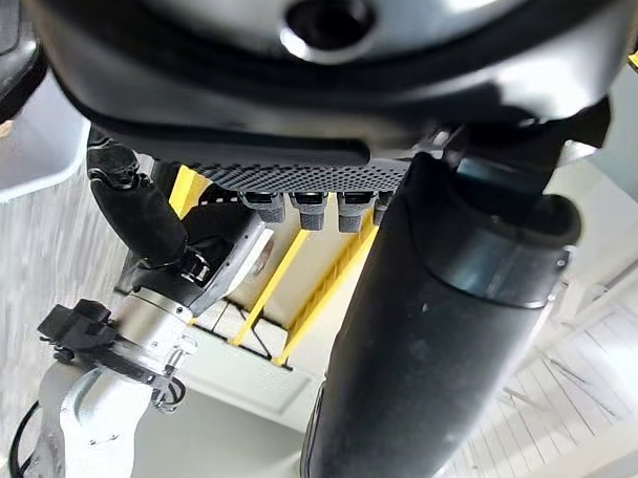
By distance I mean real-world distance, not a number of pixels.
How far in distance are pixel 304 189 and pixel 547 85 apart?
80mm

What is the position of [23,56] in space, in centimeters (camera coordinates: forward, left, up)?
(40.2, 35.1, 21.8)

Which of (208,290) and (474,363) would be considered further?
(208,290)

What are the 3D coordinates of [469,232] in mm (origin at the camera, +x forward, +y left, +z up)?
(65, -32, 1)

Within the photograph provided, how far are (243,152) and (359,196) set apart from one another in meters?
0.104

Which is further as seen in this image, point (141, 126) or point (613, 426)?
point (613, 426)

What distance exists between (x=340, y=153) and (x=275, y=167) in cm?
2.4

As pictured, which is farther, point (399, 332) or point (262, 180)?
point (262, 180)

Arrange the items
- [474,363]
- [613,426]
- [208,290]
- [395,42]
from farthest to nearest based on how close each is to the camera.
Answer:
[613,426], [208,290], [474,363], [395,42]

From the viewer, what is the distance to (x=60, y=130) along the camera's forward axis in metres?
0.509

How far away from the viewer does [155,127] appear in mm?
67

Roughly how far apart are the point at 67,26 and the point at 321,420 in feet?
0.397

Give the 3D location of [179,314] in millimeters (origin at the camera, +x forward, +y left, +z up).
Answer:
(276, 118, -65)

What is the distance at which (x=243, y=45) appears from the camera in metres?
0.052

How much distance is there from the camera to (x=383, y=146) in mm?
67

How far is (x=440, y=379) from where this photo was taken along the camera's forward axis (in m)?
0.080

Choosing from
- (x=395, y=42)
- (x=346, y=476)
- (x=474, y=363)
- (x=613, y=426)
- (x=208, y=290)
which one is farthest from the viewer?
(x=613, y=426)

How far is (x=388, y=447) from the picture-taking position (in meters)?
0.093

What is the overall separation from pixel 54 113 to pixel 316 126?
0.611 m

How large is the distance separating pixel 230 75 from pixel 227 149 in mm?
16

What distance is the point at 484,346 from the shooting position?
7.4 cm

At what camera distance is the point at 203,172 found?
9.2cm

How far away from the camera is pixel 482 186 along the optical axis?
0.063 metres
